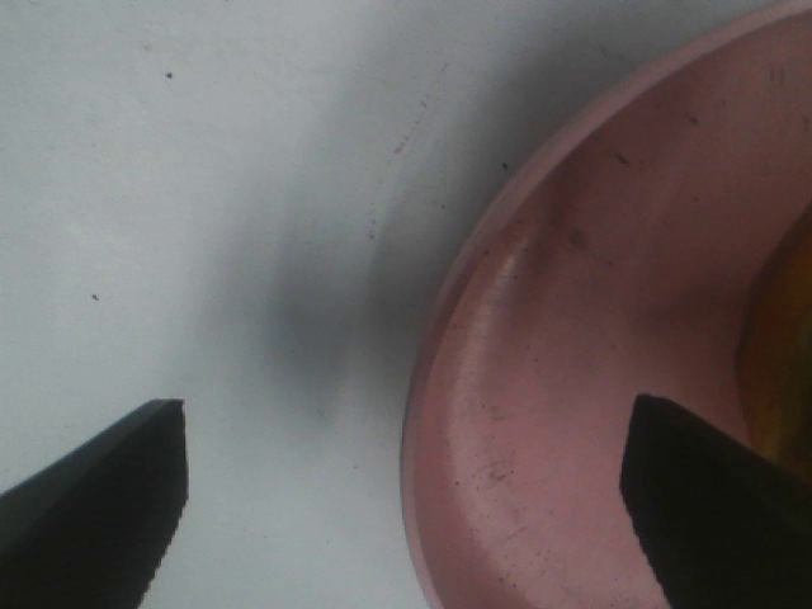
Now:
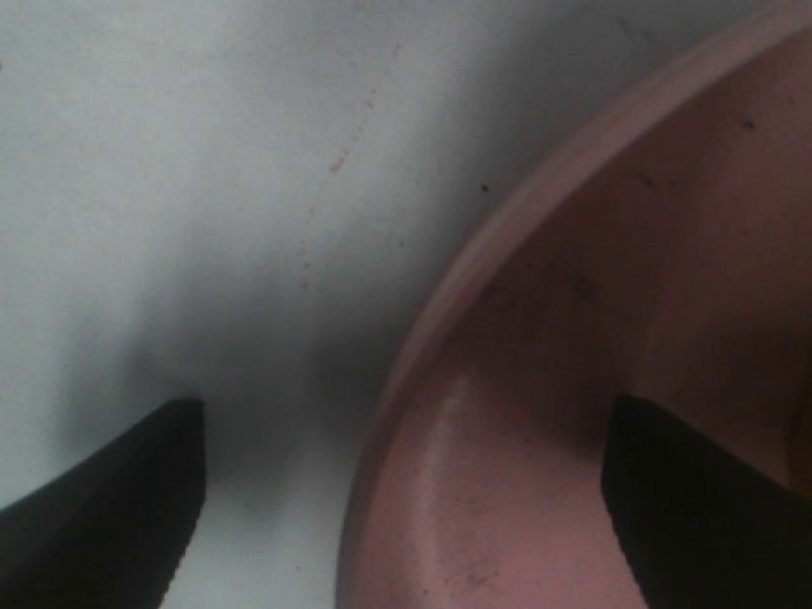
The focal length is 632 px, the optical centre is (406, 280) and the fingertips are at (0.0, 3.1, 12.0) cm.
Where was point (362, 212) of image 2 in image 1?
[415, 182]
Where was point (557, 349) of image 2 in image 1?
[561, 287]
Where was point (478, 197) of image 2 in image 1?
[500, 172]
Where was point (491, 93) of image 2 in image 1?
[509, 97]
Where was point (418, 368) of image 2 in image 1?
[455, 299]
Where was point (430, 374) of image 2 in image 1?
[465, 304]
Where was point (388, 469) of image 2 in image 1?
[432, 376]
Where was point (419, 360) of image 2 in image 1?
[456, 293]
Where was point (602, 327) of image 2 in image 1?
[595, 271]
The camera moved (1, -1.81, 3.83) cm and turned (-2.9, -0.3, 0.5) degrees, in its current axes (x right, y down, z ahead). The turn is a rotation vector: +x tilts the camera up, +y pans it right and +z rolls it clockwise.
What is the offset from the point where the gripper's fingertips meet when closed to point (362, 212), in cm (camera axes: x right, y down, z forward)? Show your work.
Same point in image 1: (415, 182)
Lens distortion: small
With the camera's turn undone = (415, 182) rotated by (2.9, 0.3, -0.5) degrees = (417, 149)
Parallax in y = 149 - 212 = -63 px
Pixels from centre = 149 - 280 = -131 px
Depth = (focal length * move down - pixels from centre * move ahead) / parallax = (632 * (-1.81) - (-131) * 3.83) / (-63) = (-1143.92 - (-501.73)) / (-63) = -642.19 / (-63) = 10.2 cm
Right of the camera = (x - centre x) * depth / focal length = (362 - 406) * 10.2 / 632 = -0.7 cm
Down from the camera = (y - centre y) * depth / focal length = (212 - 280) * 10.2 / 632 = -1.1 cm
Offset = (right, down, depth) - fingertips = (-0.7, -1.1, 10.2) - (0.0, 3.1, 12.0) = (-0.7, -4.2, -1.8) cm
Between the fingers? no
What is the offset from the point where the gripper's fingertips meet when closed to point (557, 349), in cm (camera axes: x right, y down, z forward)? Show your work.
Same point in image 1: (561, 287)
Lens distortion: small
With the camera's turn undone = (561, 287) rotated by (2.9, 0.3, -0.5) degrees = (565, 254)
Parallax in y = 254 - 349 = -95 px
Pixels from centre = 254 - 280 = -26 px
Depth = (focal length * move down - pixels from centre * move ahead) / parallax = (632 * (-1.81) - (-26) * 3.83) / (-95) = (-1143.92 - (-99.58)) / (-95) = -1044.34 / (-95) = 11.0 cm
Right of the camera = (x - centre x) * depth / focal length = (557 - 406) * 11.0 / 632 = 2.6 cm
Down from the camera = (y - centre y) * depth / focal length = (349 - 280) * 11.0 / 632 = 1.2 cm
Offset = (right, down, depth) - fingertips = (2.6, 1.2, 11.0) - (0.0, 3.1, 12.0) = (2.6, -1.9, -1.0) cm
Between the fingers? no
